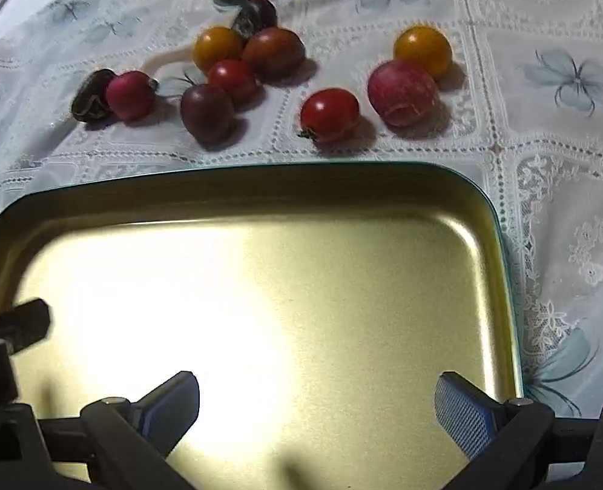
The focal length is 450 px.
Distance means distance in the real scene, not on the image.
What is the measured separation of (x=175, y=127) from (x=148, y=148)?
0.080 ft

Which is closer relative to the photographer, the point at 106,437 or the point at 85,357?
the point at 106,437

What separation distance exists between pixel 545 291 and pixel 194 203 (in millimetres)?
203

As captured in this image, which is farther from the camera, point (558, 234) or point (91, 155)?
point (91, 155)

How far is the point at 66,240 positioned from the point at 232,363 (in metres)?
0.151

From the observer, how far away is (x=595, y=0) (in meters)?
0.290

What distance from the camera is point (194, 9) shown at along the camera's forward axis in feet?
1.238

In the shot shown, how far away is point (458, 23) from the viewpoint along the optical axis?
30.1cm

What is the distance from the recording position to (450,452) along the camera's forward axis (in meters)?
0.179

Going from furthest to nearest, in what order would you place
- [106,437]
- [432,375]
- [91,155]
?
[91,155]
[432,375]
[106,437]

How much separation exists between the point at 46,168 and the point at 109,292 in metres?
0.122

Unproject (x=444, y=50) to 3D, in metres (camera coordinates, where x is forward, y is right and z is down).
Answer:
(0.258, 0.089, -0.125)

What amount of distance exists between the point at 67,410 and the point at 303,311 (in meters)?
0.149

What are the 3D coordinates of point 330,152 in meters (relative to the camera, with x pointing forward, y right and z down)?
(0.267, 0.017, -0.056)

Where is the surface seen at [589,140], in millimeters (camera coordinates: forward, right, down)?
(230, 174, -66)

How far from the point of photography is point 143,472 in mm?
62

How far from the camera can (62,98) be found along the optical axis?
0.344 meters

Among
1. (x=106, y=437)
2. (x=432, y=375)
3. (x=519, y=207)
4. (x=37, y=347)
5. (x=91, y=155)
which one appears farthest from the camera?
(x=91, y=155)

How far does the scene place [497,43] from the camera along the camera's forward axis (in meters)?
0.283

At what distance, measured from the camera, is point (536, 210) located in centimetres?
21.8

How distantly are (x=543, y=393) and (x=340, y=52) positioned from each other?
0.262 metres

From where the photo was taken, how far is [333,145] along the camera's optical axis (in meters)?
0.268
